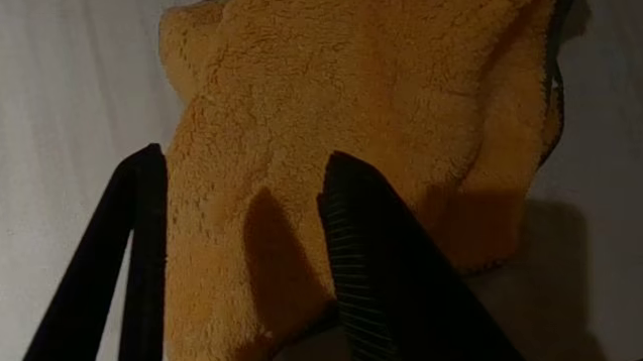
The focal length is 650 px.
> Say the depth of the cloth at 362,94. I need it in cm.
20.6 centimetres
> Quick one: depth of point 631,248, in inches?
10.4 inches
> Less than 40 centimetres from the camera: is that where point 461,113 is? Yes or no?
Yes
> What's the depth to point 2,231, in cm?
23.5 centimetres
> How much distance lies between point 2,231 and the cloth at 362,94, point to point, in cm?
14.5 centimetres
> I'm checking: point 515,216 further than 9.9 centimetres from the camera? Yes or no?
Yes
